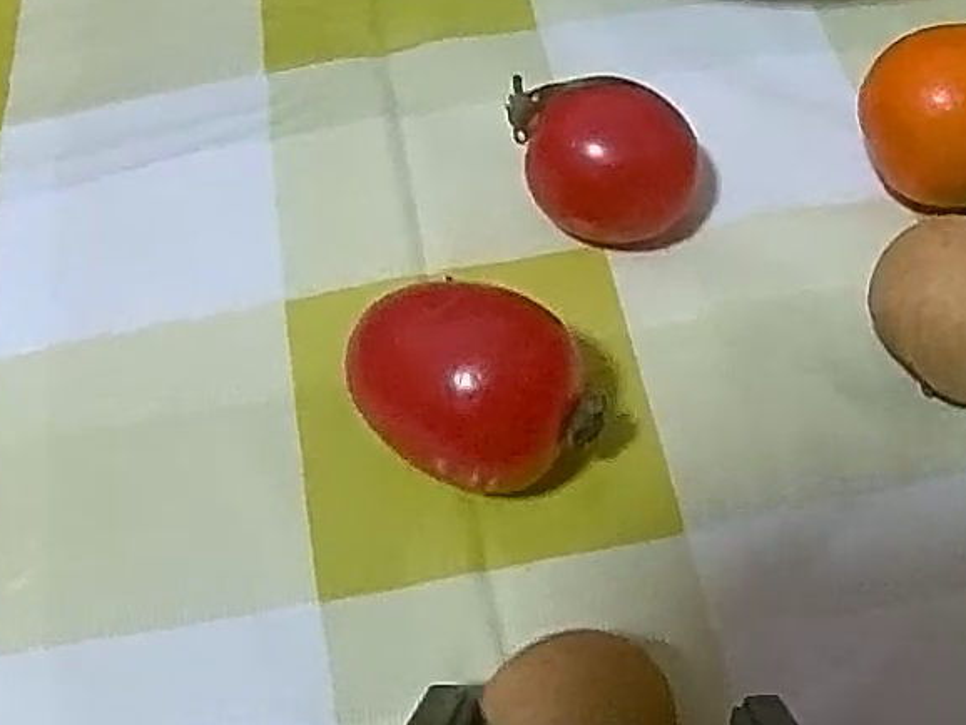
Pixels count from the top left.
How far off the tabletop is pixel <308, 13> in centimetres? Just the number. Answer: 0.0
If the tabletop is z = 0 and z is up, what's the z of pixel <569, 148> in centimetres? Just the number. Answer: 1.8
